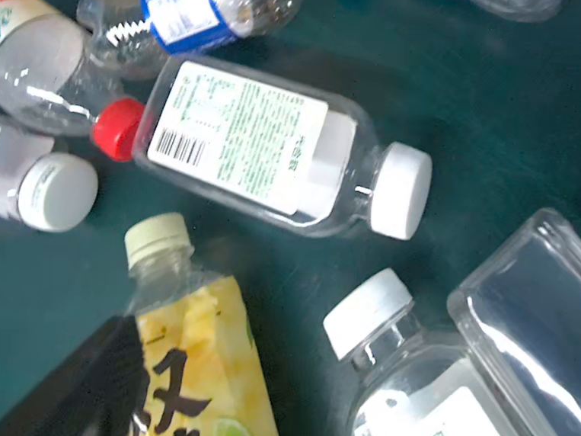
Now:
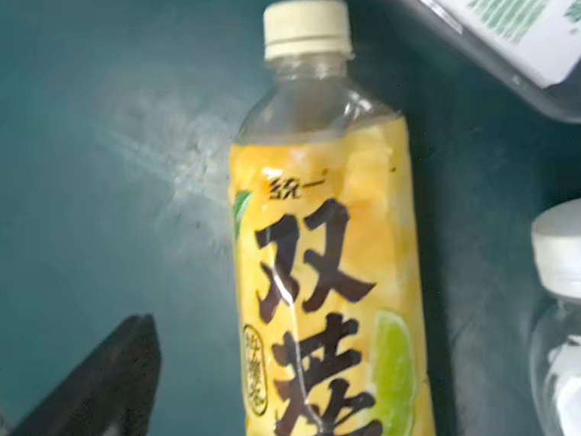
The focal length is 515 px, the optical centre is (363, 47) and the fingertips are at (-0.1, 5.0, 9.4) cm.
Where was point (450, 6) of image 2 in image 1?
[228, 188]
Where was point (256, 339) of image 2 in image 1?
out of view
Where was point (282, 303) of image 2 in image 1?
[141, 434]
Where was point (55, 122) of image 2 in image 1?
[7, 392]
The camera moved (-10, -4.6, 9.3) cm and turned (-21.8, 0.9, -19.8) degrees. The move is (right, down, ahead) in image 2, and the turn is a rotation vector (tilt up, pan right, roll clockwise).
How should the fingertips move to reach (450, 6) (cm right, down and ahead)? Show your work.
In image 1: (228, 188)
Lens distortion: small
With the camera's turn undone = (228, 188) rotated by (21.8, -0.9, 19.8) degrees = (215, -62)
Parallax in x = 215 − 450 = -235 px
Pixels from centre = 215 − 363 = -148 px
Depth = (focal length × move right − pixels from centre × move ahead) / parallax = (515 × (-10) − (-148) × 9.3) / (-235) = (-5150 − (-1376.4)) / (-235) = -3773.6 / (-235) = 16.1 cm
Right of the camera = (x − centre x) × depth / focal length = (450 − 363) × 16.1 / 515 = 2.7 cm
Down from the camera = (y − centre y) × depth / focal length = (6 − 47) × 16.1 / 515 = -1.3 cm
Offset = (right, down, depth) − fingertips = (2.7, -1.3, 16.1) − (-0.1, 5.0, 9.4) = (2.8, -6.3, 6.7) cm
If I closed now, would that point be between the fingertips? no
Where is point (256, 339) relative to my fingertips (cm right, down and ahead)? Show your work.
In image 1: out of view, so can't triangulate
Depth by eye ≈ 15.3 cm
Right of the camera ≈ -3.2 cm
Down from the camera ≈ 8.1 cm
Offset = (right, down, depth) − fingertips = (-3.2, 8.1, 15.3) − (-0.1, 5.0, 9.4) = (-3.1, 3.1, 5.9) cm
If I closed now, would that point be between the fingertips? no
